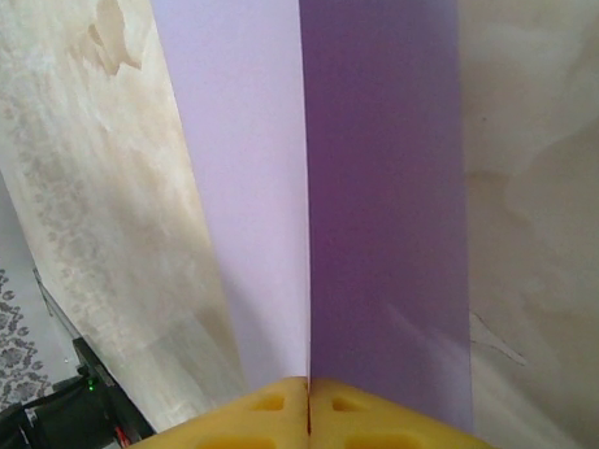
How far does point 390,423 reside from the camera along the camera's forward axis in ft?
0.24

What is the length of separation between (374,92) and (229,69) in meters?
0.05

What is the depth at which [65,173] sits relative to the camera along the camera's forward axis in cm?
32.8

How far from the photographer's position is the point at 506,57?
0.230ft

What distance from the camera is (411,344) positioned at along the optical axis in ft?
0.32

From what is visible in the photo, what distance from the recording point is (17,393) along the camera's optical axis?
741 millimetres

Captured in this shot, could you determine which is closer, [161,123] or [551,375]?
[551,375]

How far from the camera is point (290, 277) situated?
5.18 inches

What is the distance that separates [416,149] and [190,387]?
0.733 feet

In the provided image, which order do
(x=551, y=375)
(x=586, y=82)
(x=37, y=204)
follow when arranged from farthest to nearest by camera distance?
(x=37, y=204) → (x=551, y=375) → (x=586, y=82)

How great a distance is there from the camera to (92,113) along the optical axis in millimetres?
235

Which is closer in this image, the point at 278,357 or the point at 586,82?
the point at 586,82

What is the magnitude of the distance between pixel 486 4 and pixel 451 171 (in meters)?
0.03

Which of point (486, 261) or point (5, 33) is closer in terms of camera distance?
point (486, 261)

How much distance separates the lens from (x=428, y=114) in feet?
0.26

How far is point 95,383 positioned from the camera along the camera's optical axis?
0.48m

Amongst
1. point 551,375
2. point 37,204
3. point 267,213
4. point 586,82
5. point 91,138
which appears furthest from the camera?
point 37,204

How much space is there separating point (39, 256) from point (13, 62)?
323 mm

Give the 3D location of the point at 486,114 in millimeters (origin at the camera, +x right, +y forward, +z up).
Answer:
(28, 76, 16)

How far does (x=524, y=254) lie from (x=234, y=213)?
0.289 ft

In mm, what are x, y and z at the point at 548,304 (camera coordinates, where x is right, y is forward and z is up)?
(39, 79, -12)

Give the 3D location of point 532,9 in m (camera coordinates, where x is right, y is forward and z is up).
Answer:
(0.030, 0.065, 0.028)

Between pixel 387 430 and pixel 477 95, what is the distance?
5.0cm
